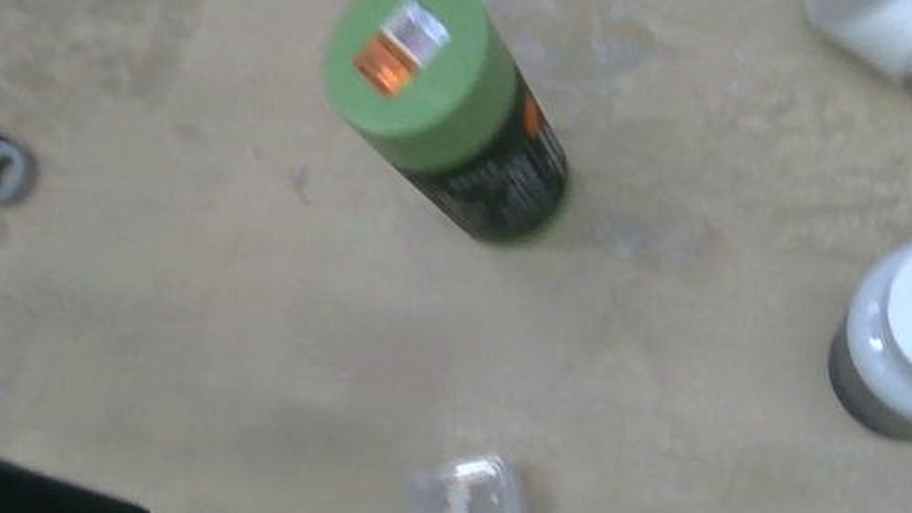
The green cap at [417, 39] measures 5.4 cm across.
Looking through the camera, the white pipe at [890, 8] is about 24.9 cm away.
The distance between the camera and the green cap at [417, 39] comes out to 21.5 cm.
